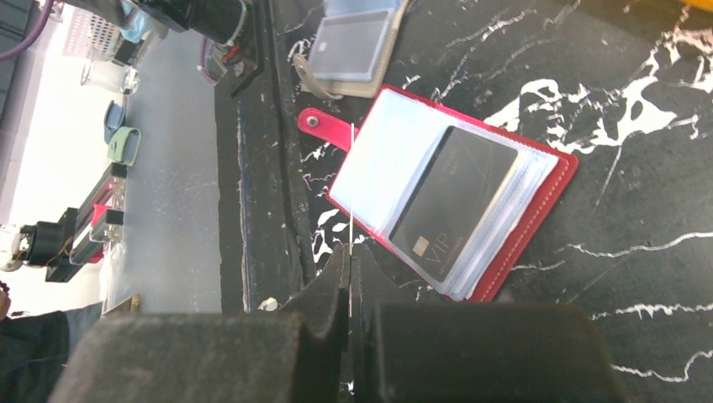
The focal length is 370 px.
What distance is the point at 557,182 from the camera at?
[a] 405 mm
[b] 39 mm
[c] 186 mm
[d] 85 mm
[c] 186 mm
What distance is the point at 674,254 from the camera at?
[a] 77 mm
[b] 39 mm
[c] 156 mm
[c] 156 mm
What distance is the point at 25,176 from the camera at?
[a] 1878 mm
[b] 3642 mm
[a] 1878 mm
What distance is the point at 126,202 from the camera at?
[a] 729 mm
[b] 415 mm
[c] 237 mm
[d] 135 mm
[a] 729 mm
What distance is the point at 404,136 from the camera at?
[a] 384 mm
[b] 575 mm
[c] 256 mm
[c] 256 mm
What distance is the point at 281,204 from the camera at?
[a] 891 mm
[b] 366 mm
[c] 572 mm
[b] 366 mm
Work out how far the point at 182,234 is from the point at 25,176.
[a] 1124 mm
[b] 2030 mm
[b] 2030 mm
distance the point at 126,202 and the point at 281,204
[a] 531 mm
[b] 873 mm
[a] 531 mm
